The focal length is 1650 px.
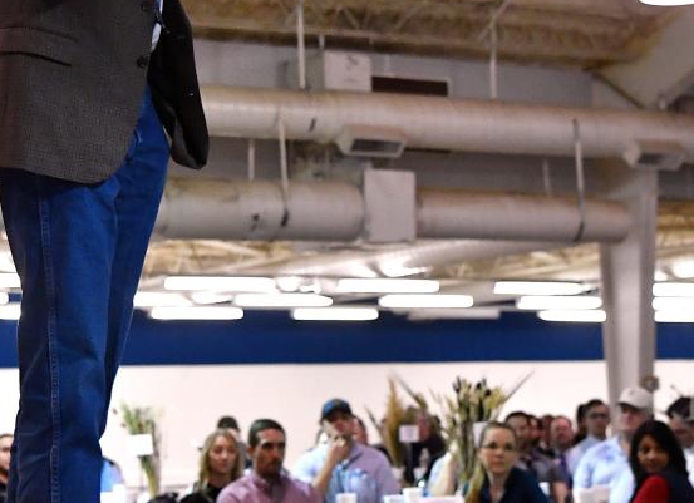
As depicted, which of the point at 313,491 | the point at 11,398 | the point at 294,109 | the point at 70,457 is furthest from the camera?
the point at 11,398

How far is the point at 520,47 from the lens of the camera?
12140 millimetres

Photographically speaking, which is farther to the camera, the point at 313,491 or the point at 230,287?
the point at 230,287

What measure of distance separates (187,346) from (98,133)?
18476mm

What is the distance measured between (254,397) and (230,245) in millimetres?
3351

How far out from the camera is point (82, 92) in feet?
6.23

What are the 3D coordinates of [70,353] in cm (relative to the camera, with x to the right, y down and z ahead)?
(-31, 12, 188)

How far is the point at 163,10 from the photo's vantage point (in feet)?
6.94

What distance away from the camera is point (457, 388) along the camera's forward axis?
25.6 feet

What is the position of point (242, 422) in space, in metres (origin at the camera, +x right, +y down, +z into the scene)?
(-1.29, 2.11, 20.60)

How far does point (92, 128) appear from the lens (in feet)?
6.22

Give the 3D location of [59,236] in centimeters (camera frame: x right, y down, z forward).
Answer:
(-33, -2, 189)

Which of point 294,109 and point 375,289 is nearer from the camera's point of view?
point 294,109

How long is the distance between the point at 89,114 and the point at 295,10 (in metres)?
9.56

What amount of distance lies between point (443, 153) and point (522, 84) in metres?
0.80

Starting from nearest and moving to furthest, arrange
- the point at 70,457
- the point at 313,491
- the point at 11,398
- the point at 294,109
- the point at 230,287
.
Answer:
1. the point at 70,457
2. the point at 313,491
3. the point at 294,109
4. the point at 230,287
5. the point at 11,398

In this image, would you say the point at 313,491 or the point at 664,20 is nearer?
the point at 313,491

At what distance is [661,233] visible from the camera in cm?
1888

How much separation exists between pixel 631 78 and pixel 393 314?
9.91m

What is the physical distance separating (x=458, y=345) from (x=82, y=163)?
20.1 m

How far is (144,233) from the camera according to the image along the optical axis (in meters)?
2.08

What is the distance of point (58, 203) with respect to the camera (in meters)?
1.89

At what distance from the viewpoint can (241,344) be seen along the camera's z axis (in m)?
20.7
